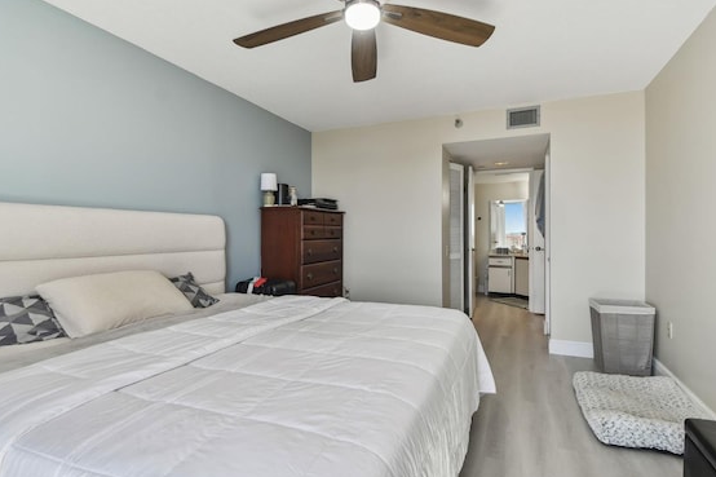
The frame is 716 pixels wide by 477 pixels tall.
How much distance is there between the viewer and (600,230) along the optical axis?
11.2 ft

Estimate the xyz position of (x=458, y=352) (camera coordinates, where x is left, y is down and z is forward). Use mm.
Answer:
(-487, 550, 1725)

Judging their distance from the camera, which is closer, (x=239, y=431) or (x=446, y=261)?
(x=239, y=431)

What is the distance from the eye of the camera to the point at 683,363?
2494 mm

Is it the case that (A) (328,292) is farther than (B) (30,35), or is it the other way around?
(A) (328,292)

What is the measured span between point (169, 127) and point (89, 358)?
2.02 metres

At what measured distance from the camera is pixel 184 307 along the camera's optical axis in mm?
2225

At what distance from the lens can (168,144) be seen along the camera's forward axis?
2.75 metres

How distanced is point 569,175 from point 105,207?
3.98 metres

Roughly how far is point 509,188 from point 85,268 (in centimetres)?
711

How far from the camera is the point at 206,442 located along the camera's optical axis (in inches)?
32.7

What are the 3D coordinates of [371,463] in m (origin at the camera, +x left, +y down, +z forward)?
(-0.03, 0.49, 0.79)

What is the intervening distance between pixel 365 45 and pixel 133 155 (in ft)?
5.88

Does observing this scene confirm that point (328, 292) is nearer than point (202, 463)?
No

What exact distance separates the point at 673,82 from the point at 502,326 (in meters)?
3.09

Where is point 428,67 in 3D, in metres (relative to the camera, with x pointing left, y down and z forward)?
(-0.57, -1.38, 2.82)

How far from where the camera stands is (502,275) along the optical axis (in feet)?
22.5

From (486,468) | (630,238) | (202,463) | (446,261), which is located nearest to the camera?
(202,463)

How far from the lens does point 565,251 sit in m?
3.54

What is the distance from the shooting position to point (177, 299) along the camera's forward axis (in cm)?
223

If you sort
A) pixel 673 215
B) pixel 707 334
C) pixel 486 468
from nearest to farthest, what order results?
pixel 486 468
pixel 707 334
pixel 673 215

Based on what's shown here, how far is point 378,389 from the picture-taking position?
1118 mm

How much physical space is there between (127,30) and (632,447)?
13.0 ft
